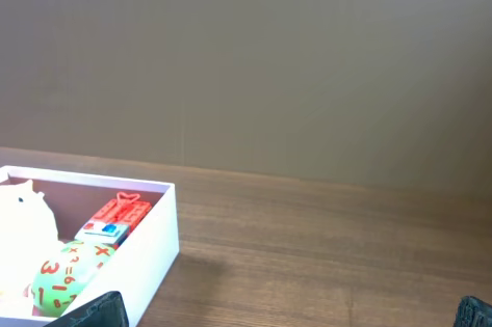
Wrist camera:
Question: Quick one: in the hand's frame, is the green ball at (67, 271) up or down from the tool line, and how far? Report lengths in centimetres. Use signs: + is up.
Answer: -8.7

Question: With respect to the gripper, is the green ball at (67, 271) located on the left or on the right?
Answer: left

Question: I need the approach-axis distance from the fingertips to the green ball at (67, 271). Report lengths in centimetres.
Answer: 12.2

